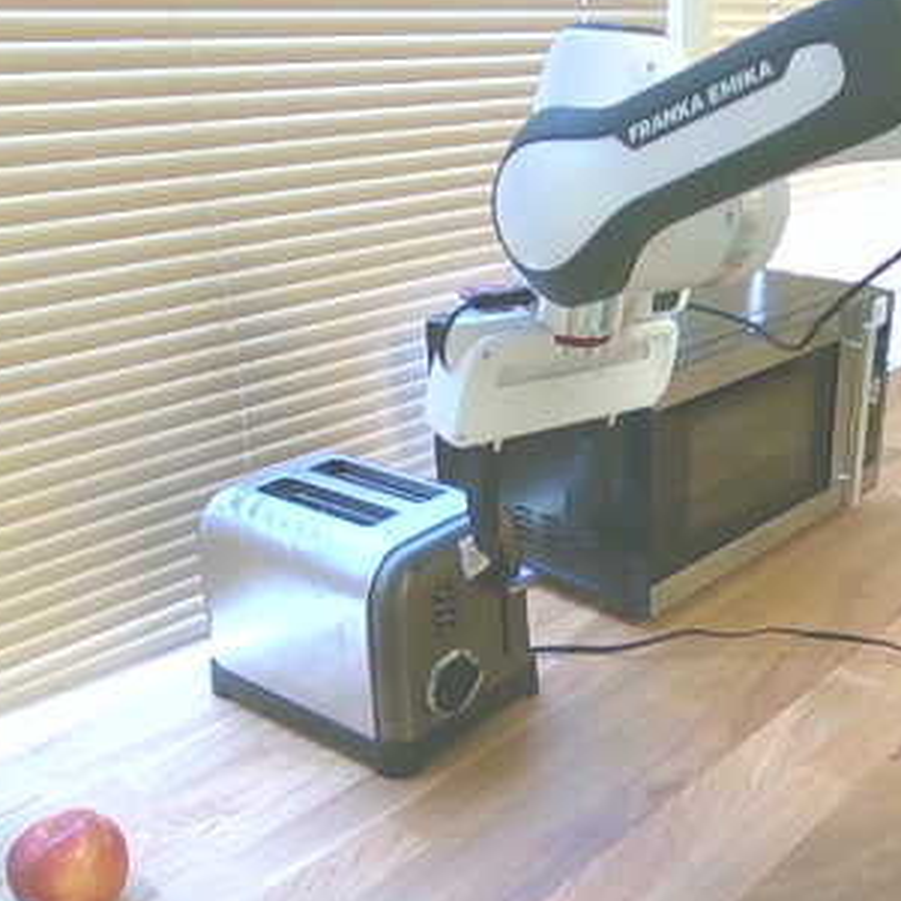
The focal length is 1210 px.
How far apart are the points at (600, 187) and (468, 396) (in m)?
0.197
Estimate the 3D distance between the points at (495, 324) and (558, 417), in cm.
9.1
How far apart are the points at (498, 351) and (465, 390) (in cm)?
3.2
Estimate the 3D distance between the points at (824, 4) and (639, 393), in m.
0.381
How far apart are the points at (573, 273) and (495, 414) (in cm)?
17.3
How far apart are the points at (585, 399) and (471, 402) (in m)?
0.103
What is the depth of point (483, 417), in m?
0.773
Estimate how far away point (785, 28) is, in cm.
52.3
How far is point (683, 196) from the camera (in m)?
0.571
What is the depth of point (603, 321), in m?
0.771
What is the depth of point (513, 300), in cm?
75.8
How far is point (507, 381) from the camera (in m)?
0.772
